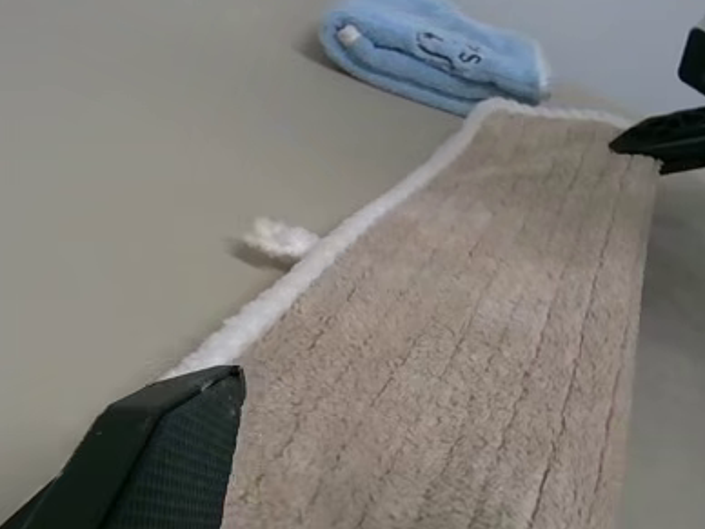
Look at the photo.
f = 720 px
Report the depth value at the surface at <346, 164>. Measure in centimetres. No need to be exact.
32 cm

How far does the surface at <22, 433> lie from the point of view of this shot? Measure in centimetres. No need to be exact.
15 cm

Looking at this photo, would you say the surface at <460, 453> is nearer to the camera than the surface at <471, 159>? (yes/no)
yes

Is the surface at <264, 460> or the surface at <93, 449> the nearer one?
the surface at <93, 449>

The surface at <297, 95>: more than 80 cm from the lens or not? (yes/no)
no

